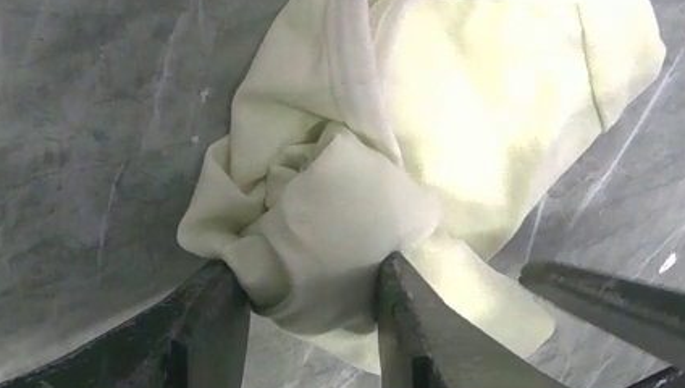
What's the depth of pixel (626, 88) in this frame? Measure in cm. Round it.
17 cm

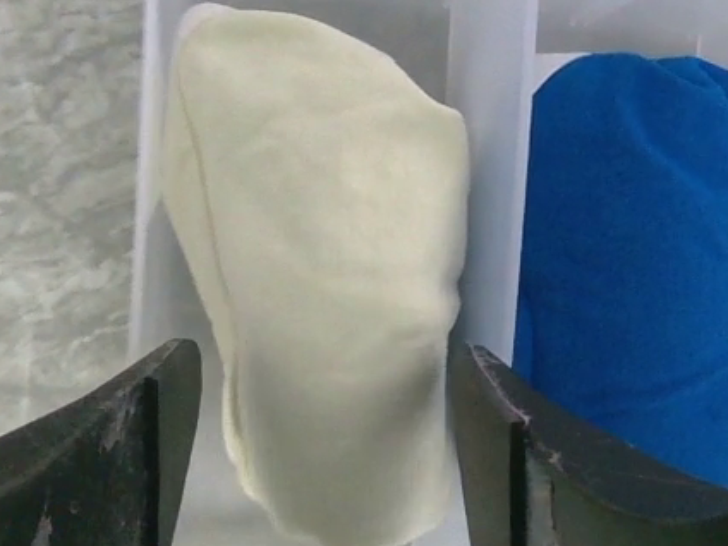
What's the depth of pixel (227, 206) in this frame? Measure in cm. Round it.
14 cm

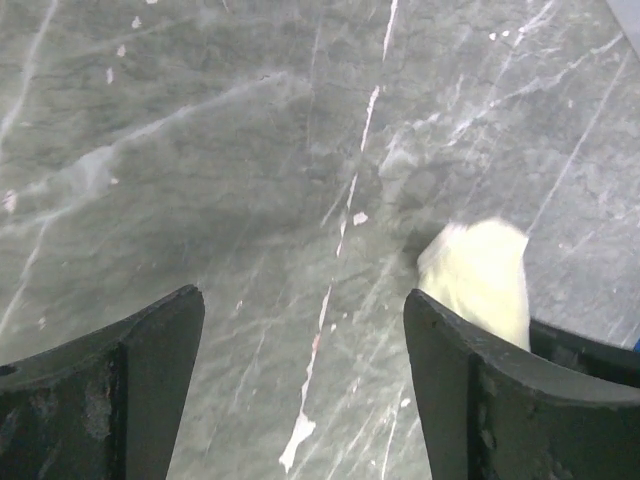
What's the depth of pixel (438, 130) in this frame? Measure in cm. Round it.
23 cm

